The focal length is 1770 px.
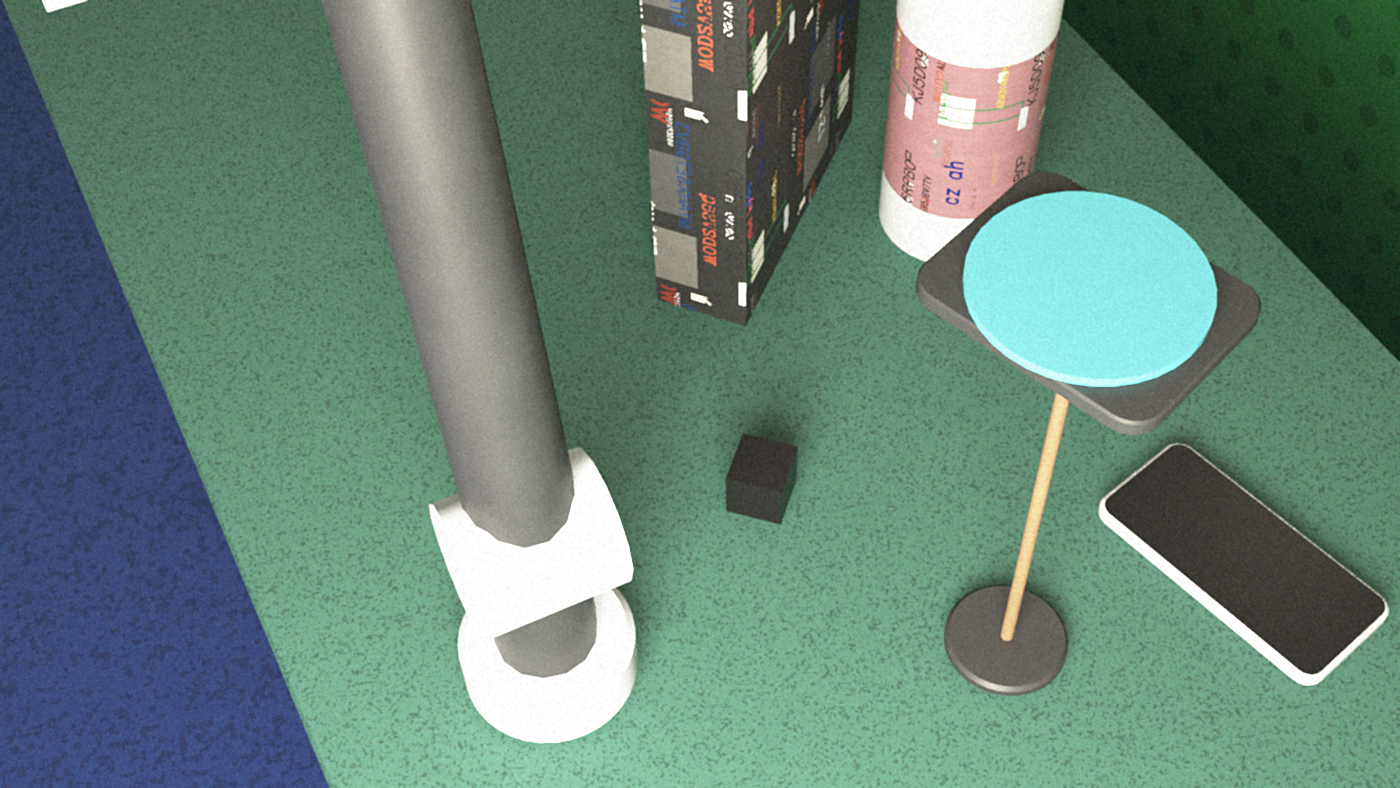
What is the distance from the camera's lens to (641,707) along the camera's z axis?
2.878 feet

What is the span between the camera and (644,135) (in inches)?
44.28

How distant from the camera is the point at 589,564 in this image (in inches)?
30.63

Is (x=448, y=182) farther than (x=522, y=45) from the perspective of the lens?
No

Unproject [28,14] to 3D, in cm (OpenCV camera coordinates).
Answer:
(-45.7, -25.8, 120.7)

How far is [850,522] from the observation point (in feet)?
3.09

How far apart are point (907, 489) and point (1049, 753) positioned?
0.17 m

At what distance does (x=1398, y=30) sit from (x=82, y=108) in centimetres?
93.9

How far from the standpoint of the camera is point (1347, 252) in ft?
4.83

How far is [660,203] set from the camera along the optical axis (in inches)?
38.29

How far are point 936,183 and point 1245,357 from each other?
201 mm

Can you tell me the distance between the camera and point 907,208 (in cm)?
103.3

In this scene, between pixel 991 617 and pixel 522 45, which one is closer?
pixel 991 617

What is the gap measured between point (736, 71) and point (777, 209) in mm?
152

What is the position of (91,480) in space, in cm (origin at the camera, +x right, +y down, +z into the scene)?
(-70.6, 10.0, 205.9)

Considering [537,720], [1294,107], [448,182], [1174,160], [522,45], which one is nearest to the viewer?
[448,182]

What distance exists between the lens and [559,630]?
0.82 metres
